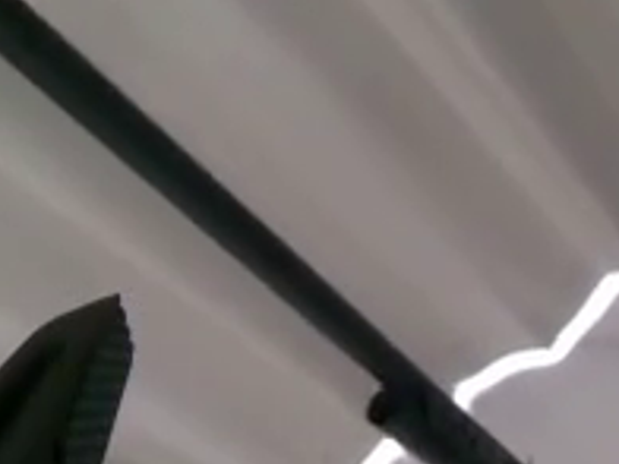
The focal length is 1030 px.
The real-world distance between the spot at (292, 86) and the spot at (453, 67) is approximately 0.19 metres.
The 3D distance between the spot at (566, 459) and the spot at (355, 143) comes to 0.53 metres.
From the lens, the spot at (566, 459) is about 1.38 metres away.
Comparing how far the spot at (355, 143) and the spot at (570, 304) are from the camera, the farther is the spot at (570, 304).
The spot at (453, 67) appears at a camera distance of 1.21 metres.
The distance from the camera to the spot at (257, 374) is 1.38 metres.
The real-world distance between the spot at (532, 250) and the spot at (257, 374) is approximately 0.41 metres.
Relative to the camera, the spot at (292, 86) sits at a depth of 1.19 metres.
